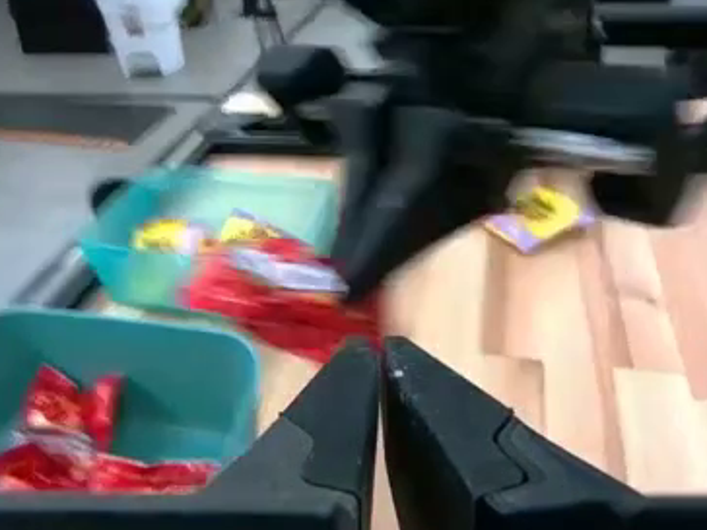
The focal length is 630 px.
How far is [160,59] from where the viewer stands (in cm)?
356.6

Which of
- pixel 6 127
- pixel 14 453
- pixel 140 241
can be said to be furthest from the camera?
pixel 6 127

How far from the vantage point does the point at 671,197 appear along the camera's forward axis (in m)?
0.207

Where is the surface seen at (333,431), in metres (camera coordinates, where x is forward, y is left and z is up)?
(0.071, 0.002, -0.019)

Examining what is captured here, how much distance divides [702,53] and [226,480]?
1007 millimetres

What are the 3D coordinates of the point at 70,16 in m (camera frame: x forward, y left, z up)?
(3.783, 1.764, 1.550)

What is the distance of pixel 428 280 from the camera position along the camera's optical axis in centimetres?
51.1

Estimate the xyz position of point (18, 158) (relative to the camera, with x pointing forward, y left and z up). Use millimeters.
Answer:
(2816, 1555, 495)

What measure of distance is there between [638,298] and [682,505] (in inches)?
18.93

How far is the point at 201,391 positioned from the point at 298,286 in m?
0.175

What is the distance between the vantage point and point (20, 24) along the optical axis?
388.6 centimetres

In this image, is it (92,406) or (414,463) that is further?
(92,406)

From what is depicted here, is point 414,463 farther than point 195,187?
No

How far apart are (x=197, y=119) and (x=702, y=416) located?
9.052 feet

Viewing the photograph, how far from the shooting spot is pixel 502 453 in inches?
2.62

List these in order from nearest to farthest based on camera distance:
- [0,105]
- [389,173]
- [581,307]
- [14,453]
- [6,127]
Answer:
[389,173], [14,453], [581,307], [6,127], [0,105]

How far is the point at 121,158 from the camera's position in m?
2.742

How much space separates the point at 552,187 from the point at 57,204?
230.7 cm

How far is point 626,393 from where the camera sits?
0.406 metres

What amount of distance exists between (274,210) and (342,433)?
0.483 metres

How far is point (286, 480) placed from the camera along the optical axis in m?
0.060

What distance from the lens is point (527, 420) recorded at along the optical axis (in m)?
0.394

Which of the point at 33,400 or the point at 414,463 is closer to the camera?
the point at 414,463
